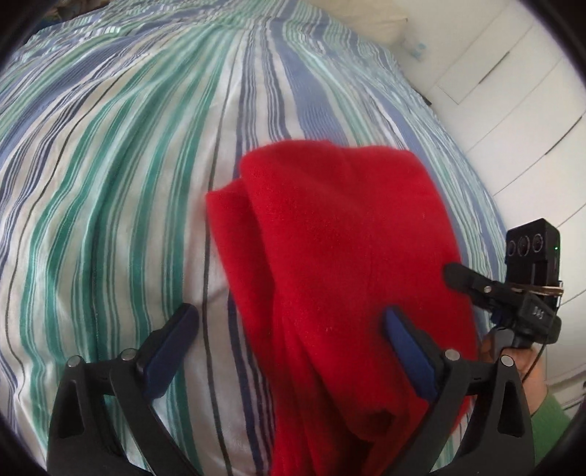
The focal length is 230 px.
Input: Is the point at 373,321 more distant from the camera than 49 mm?
Output: Yes.
Input: Report the depth value at the point at 362,412. Measure in millimetres.
Output: About 84 mm from the camera.
Input: Tell me which of the point at 279,344 and the point at 379,108 sits nearer to the lens.
Output: It's the point at 279,344.
Input: What distance separates the point at 362,412 from the point at 373,321, in millimetres?
Output: Roughly 48 mm.
